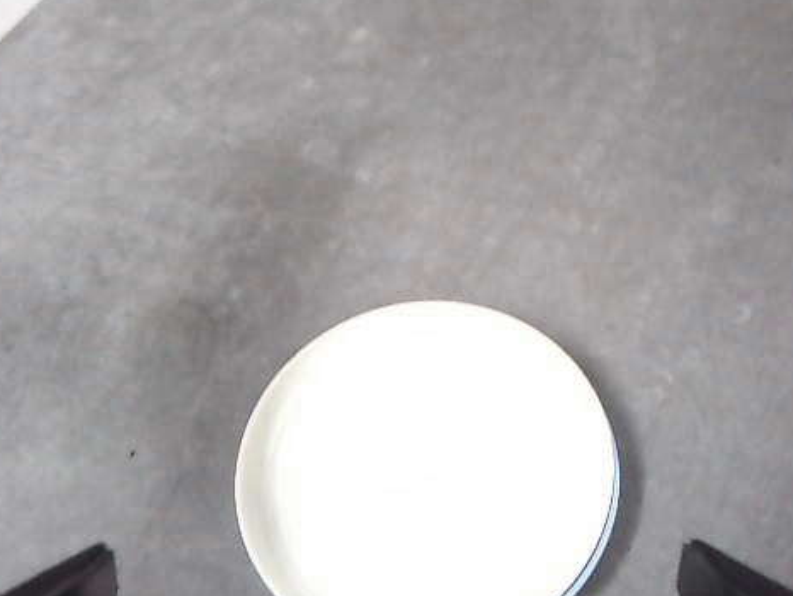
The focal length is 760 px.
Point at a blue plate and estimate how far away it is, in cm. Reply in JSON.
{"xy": [606, 520], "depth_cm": 38.5}
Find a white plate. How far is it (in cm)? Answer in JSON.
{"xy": [426, 481], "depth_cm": 43.3}
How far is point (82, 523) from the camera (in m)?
0.476
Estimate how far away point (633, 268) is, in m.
0.485
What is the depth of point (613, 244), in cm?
49.8
